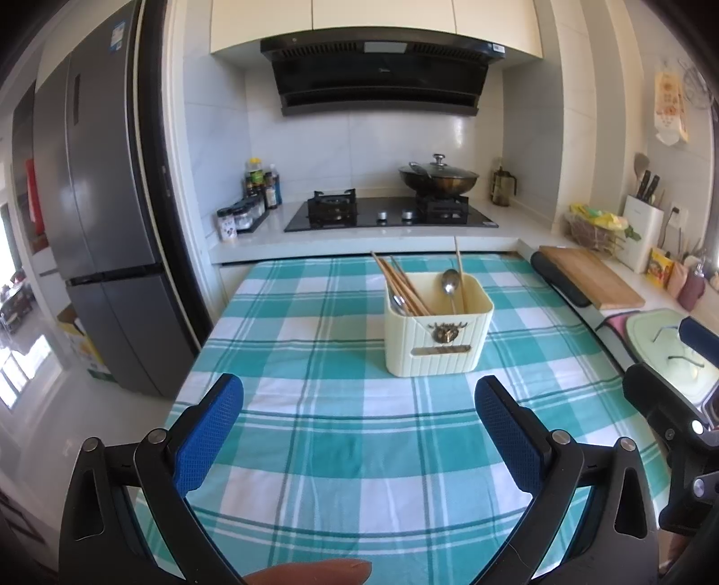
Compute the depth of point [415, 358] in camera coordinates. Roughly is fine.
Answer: 412 millimeters
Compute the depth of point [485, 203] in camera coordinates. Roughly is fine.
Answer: 1192 millimeters
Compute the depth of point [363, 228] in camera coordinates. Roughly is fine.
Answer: 877 millimeters
